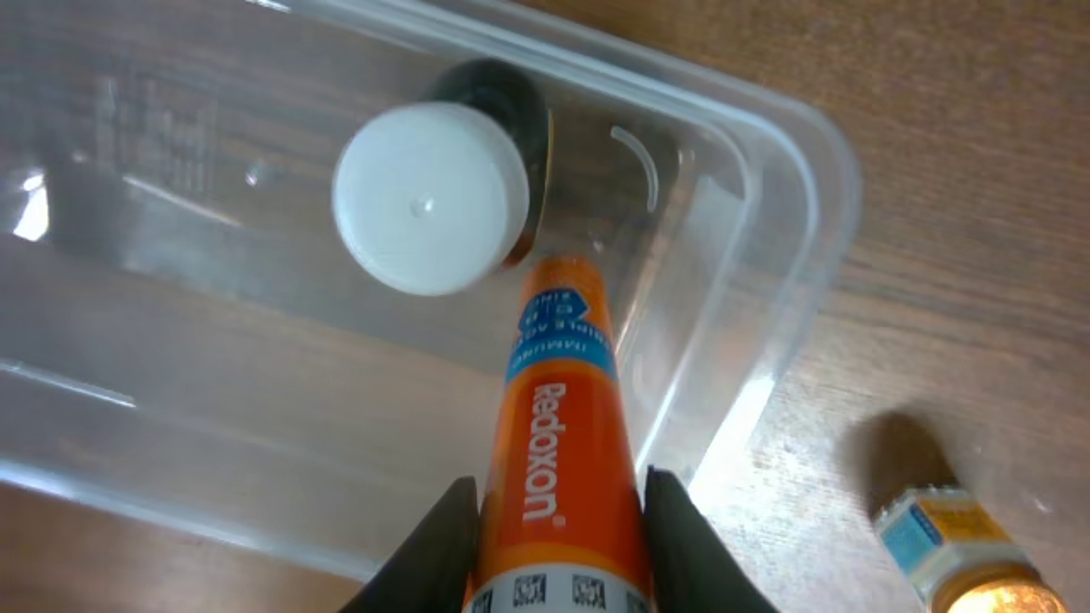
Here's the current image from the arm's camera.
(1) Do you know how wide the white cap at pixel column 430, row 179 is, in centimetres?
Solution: 3.1 cm
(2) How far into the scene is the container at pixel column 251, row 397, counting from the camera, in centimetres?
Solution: 24.1 cm
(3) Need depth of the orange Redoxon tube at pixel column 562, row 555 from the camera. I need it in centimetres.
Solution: 7.1 cm
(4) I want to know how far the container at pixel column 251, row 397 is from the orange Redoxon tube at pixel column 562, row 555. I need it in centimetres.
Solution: 21.3 cm
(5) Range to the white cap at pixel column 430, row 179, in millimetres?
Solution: 84 mm
